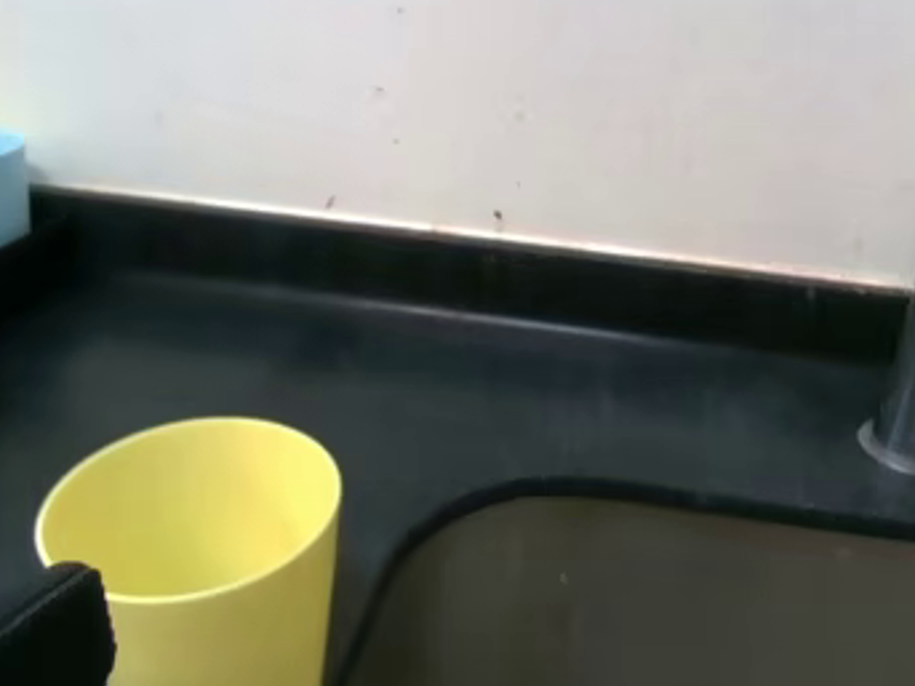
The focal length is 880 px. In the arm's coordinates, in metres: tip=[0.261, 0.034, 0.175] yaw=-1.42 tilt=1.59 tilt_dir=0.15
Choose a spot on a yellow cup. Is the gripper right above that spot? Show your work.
Yellow cup: at (196, 511)
Spot straight below the gripper: below the image
Offset right in the image ~ -0.104 m
Offset up in the image ~ 0.139 m
Image right, in the arm's axes = (cos(yaw), sin(yaw)) = (cos(-1.42), sin(-1.42)) = (0.150, -0.989)
Image up, in the arm's axes = (-sin(yaw), cos(yaw)) = (0.989, 0.150)
Move = offset right * image right + offset up * image up = -0.104 * (0.150, -0.989) + 0.139 * (0.989, 0.150) = (0.122, 0.124) m
New position = tip + move = (0.261, 0.034) + (0.122, 0.124) = (0.383, 0.158) m
Distance to move = sqrt(0.122**2 + 0.124**2) = 0.174 m
Lined up (within 0.02 m)? 0.174 >= 0.02, so no
